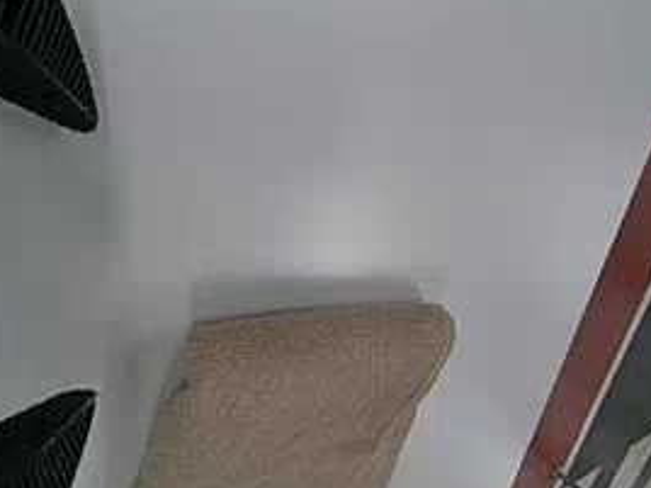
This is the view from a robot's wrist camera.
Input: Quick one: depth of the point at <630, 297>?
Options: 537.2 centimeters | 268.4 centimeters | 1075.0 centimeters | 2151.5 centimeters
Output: 268.4 centimeters
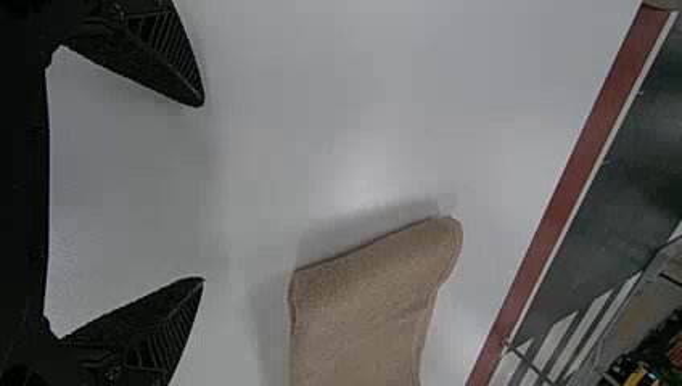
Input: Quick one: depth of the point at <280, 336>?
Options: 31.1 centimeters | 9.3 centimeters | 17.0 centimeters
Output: 31.1 centimeters
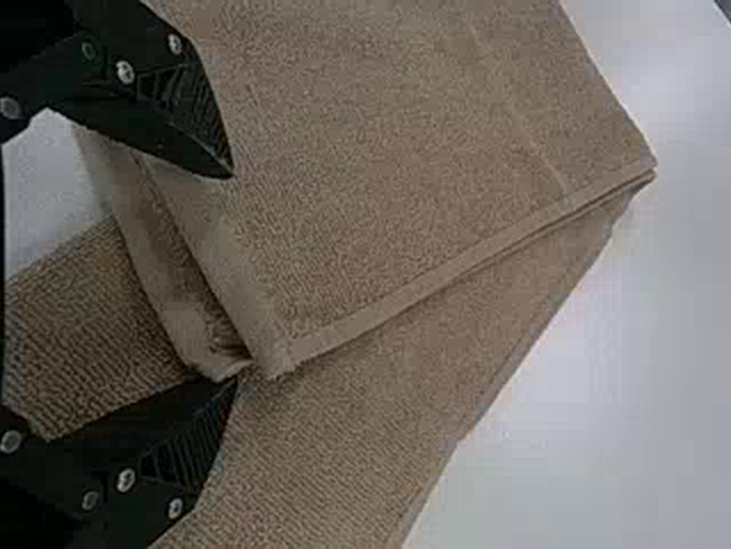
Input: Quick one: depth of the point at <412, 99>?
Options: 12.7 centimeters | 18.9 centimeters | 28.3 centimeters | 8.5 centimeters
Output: 28.3 centimeters
